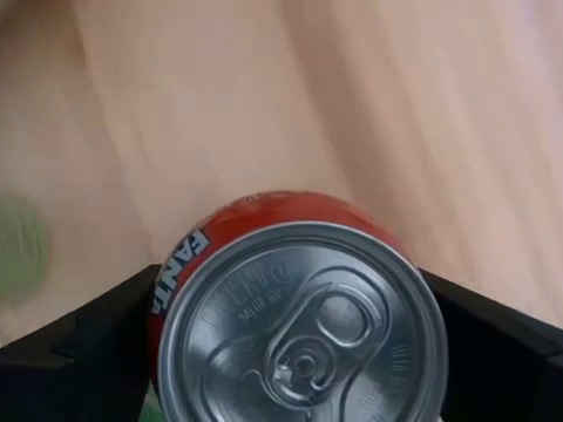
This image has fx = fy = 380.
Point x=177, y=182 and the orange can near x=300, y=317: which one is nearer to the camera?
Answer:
The orange can near x=300, y=317.
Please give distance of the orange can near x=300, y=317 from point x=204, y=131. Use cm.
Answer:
I get 15.8cm.
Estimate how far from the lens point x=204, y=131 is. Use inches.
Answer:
Depth: 8.2in.
